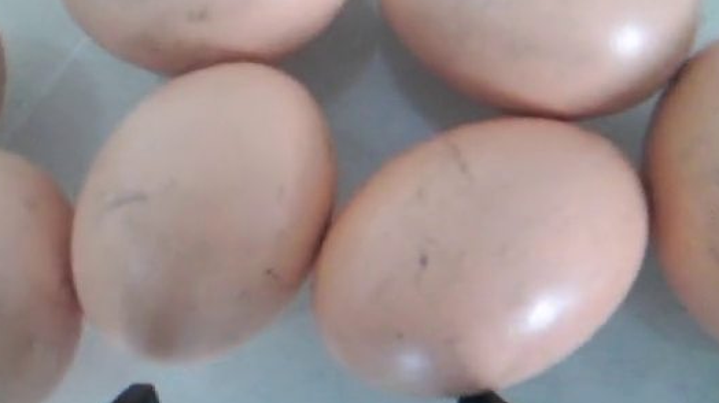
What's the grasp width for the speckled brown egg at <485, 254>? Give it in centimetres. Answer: 5.5
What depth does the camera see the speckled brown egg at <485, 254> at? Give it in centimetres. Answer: 9.8
